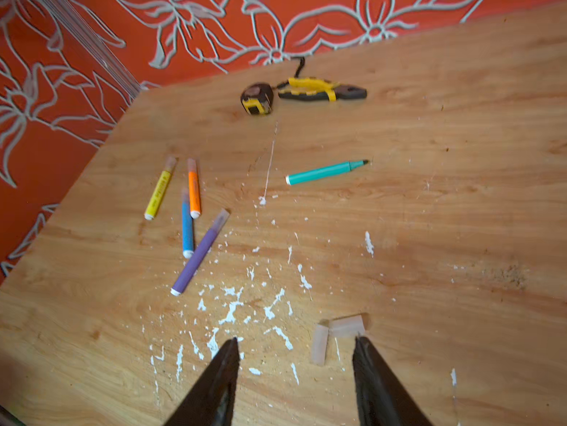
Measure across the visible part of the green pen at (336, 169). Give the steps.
Real size: about 12.5 cm
Edges: (286, 181), (368, 162)
Apparent size = sqrt((368 - 286)^2 + (181 - 162)^2) = 84 px
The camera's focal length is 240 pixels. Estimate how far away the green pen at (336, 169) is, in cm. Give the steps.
Depth = focal length * real size / apparent size = 240 * 12.5 / 84 = 35.7 cm
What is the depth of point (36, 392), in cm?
34.9
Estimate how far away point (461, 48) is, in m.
0.406
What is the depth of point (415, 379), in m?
0.223
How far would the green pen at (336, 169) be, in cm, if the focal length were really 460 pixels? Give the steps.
Depth = focal length * real size / apparent size = 460 * 12.5 / 84 = 68.5 cm
